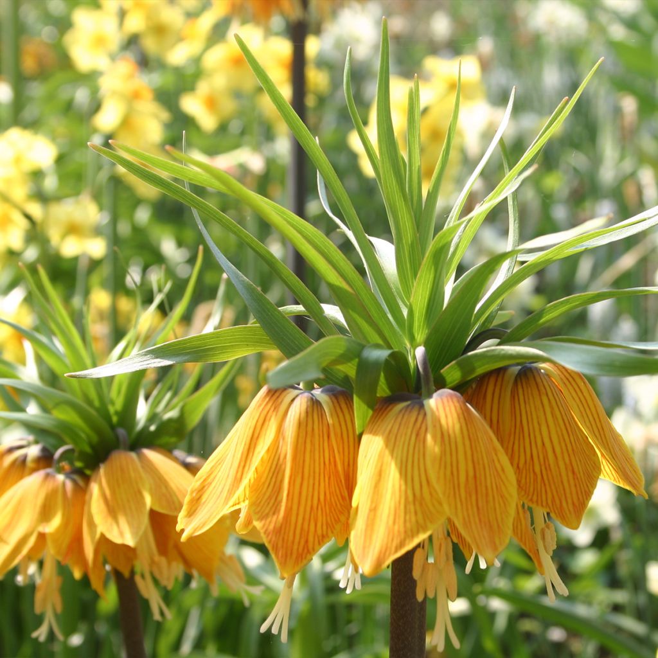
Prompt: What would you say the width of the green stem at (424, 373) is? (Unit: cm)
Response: The green stem at (424, 373): about 0.4 cm.

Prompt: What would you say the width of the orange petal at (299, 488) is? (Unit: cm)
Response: The orange petal at (299, 488): about 2.7 cm.

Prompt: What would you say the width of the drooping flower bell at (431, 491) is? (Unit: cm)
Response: The drooping flower bell at (431, 491): about 4.6 cm.

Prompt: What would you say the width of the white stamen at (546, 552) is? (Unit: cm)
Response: The white stamen at (546, 552): about 0.4 cm.

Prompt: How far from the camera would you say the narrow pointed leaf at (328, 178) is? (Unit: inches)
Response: Looks like 17.0 in.

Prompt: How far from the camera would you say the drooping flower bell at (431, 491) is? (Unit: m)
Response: Looks like 0.396 m.

